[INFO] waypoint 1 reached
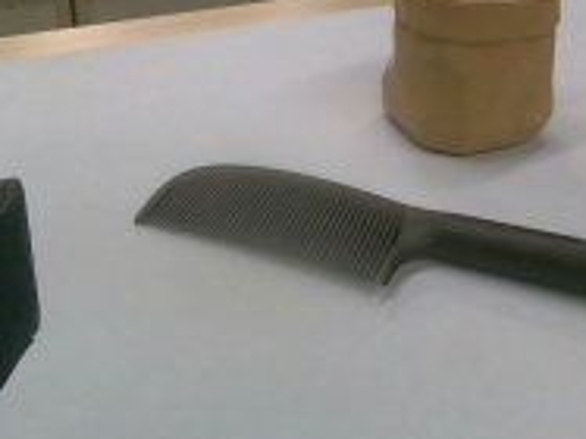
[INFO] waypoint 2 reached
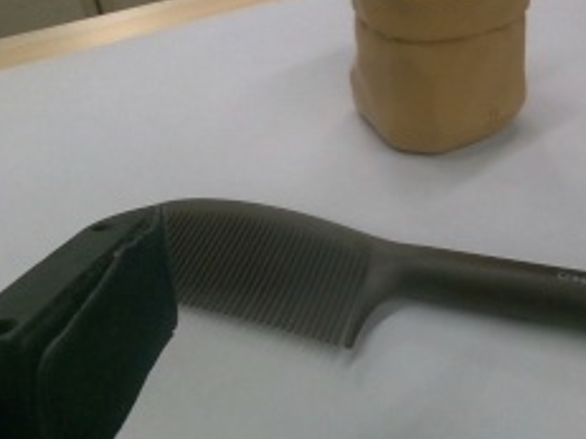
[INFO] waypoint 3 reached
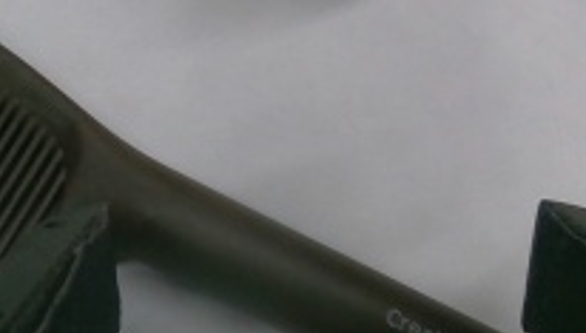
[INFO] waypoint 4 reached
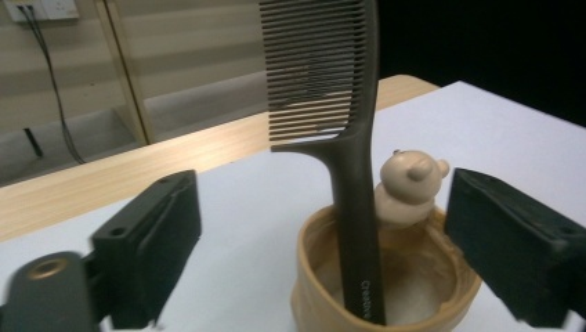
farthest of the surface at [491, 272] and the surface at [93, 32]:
the surface at [93, 32]
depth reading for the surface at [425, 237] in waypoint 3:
5.6 inches
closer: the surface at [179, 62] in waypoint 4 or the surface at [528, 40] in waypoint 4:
the surface at [528, 40] in waypoint 4
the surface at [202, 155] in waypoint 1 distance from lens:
12.7 inches
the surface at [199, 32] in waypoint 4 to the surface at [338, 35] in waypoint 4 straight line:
53.2 inches
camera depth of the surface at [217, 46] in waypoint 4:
53.6 inches
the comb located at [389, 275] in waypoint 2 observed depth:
7.5 inches
